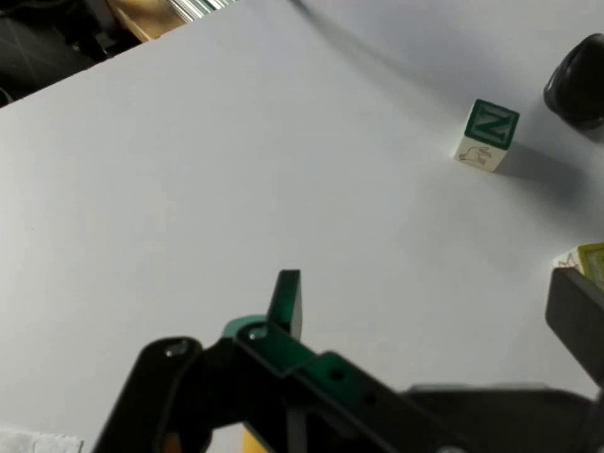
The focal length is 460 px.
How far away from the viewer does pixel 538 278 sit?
0.910ft

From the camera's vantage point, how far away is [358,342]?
0.901 feet

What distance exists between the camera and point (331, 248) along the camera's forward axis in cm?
29.4

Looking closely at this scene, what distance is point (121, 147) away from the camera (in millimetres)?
329

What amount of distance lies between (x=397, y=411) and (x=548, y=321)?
10.0cm

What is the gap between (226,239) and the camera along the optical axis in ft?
0.990

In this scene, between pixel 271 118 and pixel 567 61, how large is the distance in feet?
0.650

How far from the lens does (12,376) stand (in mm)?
287

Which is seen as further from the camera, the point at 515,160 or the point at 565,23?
the point at 565,23

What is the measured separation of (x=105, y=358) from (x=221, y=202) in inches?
4.60

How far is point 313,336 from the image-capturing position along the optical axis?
0.912 feet

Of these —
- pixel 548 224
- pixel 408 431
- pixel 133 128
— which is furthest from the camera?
pixel 133 128

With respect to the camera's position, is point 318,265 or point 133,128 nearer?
point 318,265

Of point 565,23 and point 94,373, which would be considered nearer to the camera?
point 94,373

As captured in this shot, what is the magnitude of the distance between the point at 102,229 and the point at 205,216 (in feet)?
0.219

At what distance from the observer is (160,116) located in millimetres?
334

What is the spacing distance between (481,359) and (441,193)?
0.353ft

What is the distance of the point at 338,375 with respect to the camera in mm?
92

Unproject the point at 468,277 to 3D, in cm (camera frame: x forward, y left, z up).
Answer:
(28.1, -10.4, -3.2)

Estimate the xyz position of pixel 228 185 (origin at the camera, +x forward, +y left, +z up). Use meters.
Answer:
(0.314, 0.049, 0.027)

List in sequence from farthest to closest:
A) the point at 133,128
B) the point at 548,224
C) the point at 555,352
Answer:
1. the point at 133,128
2. the point at 548,224
3. the point at 555,352

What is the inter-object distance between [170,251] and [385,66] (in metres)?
0.199

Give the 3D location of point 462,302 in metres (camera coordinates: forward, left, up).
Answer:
(0.277, -0.099, -0.047)
